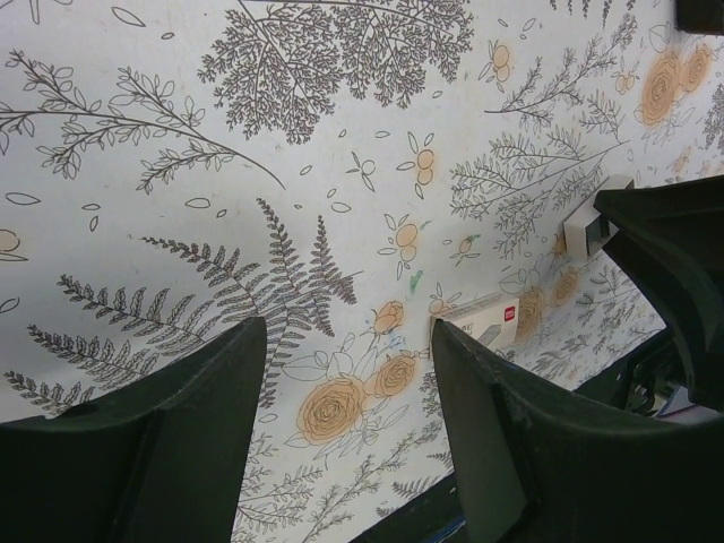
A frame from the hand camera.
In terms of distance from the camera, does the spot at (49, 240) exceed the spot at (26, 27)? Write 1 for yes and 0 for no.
1

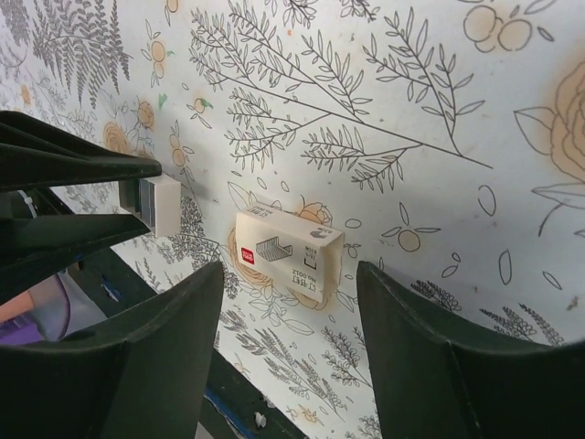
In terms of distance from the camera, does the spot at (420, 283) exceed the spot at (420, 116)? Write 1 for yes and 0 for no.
1

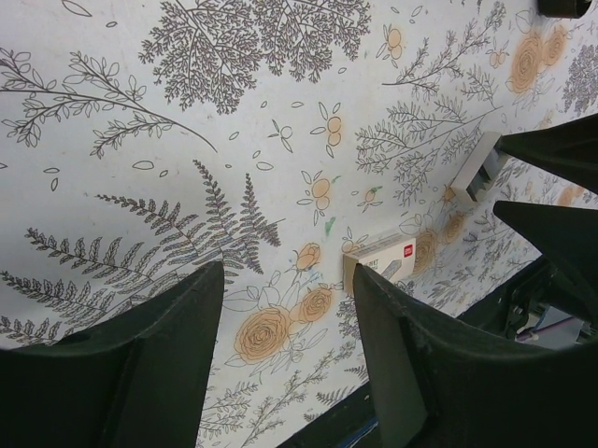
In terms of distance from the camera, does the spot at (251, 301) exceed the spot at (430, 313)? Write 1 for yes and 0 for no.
1

